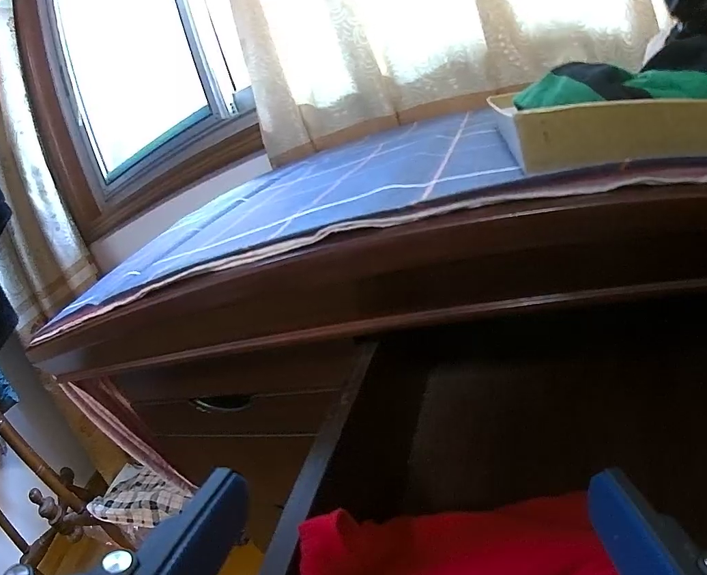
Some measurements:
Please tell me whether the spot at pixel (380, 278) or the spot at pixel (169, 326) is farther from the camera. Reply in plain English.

My answer is the spot at pixel (169, 326).

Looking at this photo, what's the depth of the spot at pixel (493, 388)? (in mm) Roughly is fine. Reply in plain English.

272 millimetres or so.

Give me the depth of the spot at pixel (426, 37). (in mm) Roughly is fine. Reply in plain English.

603 millimetres or so.

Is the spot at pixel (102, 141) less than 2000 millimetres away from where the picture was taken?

Yes.

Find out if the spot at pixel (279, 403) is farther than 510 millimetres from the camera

No.

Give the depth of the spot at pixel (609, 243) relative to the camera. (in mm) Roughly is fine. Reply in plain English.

The spot at pixel (609, 243) sits about 152 millimetres away.

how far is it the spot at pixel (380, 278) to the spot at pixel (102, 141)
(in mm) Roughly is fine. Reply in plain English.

About 1287 millimetres, straight-line.

